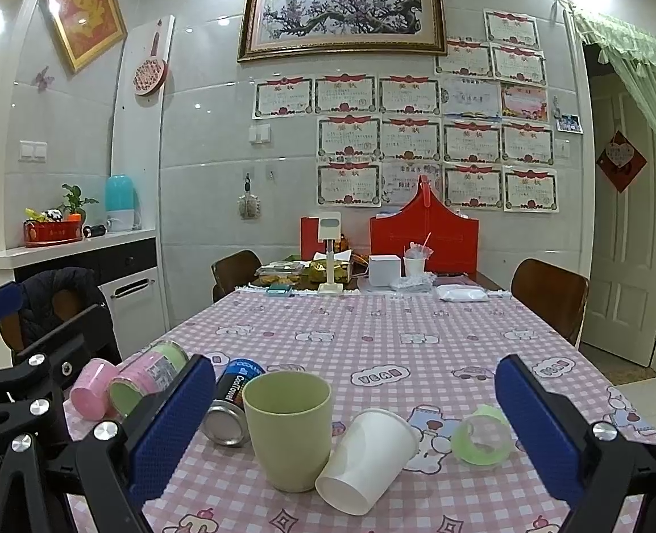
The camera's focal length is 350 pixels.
point (x=623, y=409) camera distance:
0.33 meters
point (x=522, y=72) z distance from camera:
1.26 meters
estimated depth of point (x=303, y=192):
1.52 meters
point (x=176, y=107) vs point (x=536, y=58) farther:
point (x=176, y=107)
point (x=199, y=34) ↔ point (x=176, y=107) distance:
0.42 meters
distance point (x=303, y=192) to point (x=187, y=149):
0.64 meters
